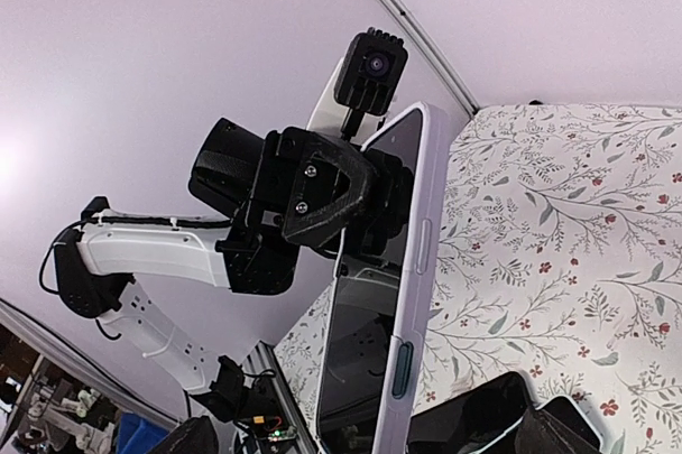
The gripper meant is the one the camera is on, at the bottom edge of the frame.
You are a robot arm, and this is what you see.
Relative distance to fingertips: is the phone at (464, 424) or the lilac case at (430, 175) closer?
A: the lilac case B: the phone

A

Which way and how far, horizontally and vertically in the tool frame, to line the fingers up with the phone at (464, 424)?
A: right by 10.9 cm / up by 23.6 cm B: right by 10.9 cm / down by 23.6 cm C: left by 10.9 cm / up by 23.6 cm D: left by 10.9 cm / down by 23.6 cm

B

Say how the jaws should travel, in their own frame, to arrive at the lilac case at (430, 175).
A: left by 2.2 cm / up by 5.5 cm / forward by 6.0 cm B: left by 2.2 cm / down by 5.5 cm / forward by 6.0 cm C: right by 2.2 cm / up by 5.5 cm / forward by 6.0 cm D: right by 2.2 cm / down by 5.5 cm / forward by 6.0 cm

C

